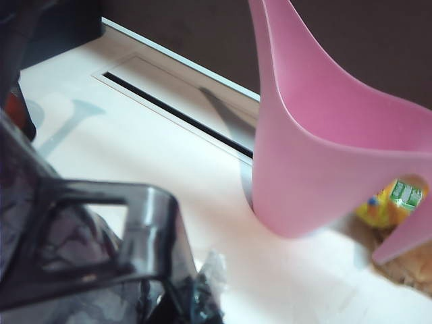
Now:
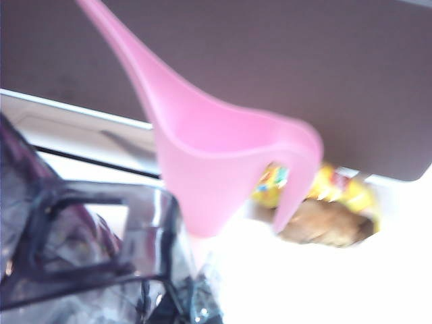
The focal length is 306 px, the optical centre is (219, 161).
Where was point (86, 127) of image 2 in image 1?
[187, 81]
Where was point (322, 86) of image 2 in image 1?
out of view
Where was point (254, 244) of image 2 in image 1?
[339, 264]
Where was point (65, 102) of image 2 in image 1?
[174, 50]
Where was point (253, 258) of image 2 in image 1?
[334, 280]
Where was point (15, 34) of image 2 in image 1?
out of view
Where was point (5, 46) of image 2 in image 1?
out of view
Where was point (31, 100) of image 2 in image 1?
[143, 42]
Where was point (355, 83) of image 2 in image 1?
out of view
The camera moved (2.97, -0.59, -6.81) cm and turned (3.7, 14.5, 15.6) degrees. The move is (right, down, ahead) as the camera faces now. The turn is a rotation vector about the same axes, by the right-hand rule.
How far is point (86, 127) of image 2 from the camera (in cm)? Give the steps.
Match in image 1: (187, 81)
Lens distortion: small
With the camera's turn undone = (187, 81) rotated by (-3.7, -14.5, -15.6) degrees = (87, 120)
Disparity in y = 120 − 127 = -7 px, too small to triangulate
Depth ≈ 64.1 cm
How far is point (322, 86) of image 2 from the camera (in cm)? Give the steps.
Match in image 1: out of view, so can't triangulate
Depth ≈ 51.0 cm
